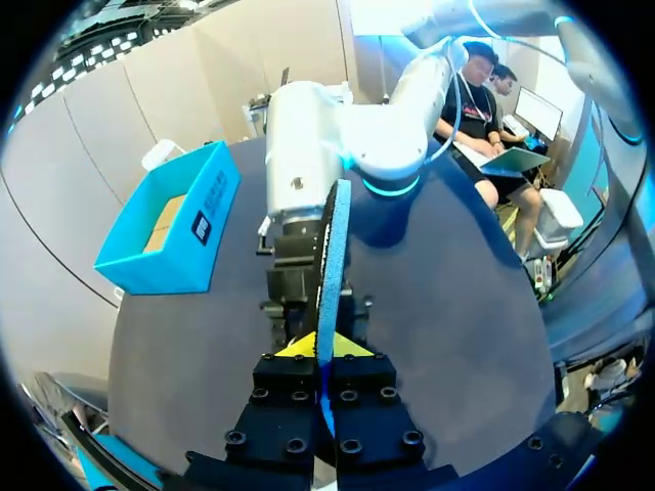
what's the gap in depth from the spot at x=400, y=355 to the spot at x=303, y=77
No need to be exact.

1245 mm

Please verify whether the lens is less than 620 mm from the spot at x=423, y=342.

yep

the spot at x=449, y=158 vs the spot at x=178, y=303, which is further away

the spot at x=449, y=158

If you stretched a string from the spot at x=237, y=338 straight to the spot at x=449, y=158, how long would it be? No need to be exact.

710 mm

Measure how far the spot at x=423, y=342 and the spot at x=303, y=77 are from each other. No need to be exact.

2161 mm

depth from camera for the spot at x=227, y=244
No need to be exact.

438 mm

In this photo, does the spot at x=237, y=338 lie less than 190 mm from the point the shot was taken from?

nope

Checking: how far is the spot at x=400, y=355 from the spot at x=227, y=244? No need to be exact.

396 mm

